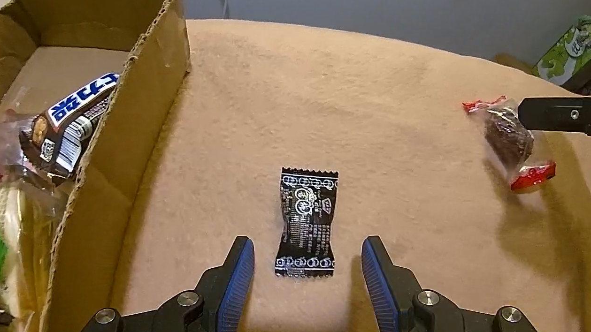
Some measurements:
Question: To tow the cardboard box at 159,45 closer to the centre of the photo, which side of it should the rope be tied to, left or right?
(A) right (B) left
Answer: A

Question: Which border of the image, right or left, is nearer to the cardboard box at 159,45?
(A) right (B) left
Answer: B

